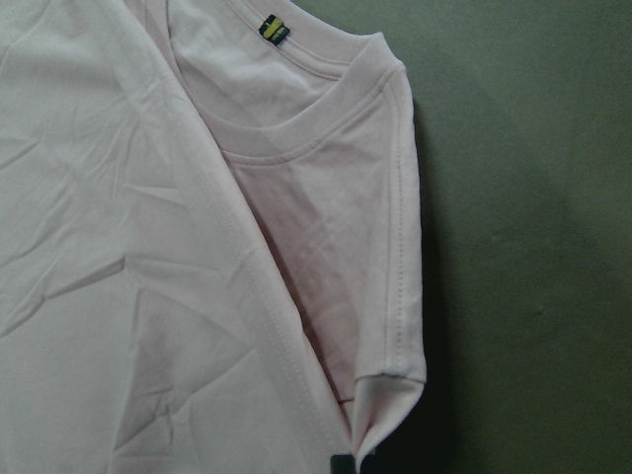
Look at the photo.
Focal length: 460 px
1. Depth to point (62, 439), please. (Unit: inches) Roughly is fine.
The camera is 11 inches from point (62, 439).
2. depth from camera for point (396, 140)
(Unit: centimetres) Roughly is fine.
It's 22 centimetres away.
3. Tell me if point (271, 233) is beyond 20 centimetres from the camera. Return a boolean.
True
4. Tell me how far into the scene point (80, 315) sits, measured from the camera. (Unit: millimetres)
Close to 283 millimetres.
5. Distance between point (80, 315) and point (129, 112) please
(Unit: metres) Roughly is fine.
Best guess: 0.13 metres.
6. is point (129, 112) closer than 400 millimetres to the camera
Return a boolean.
True
